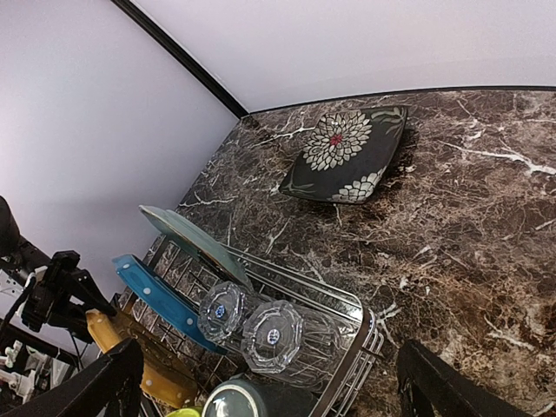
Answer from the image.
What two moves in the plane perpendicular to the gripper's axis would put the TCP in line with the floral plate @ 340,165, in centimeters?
right: 11.2, then down: 5.0
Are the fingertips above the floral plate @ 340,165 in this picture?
no
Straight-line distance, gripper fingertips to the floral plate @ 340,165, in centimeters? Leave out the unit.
40.8
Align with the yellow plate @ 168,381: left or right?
left
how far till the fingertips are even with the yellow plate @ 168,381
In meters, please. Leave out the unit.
0.112
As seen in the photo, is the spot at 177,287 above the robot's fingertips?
yes
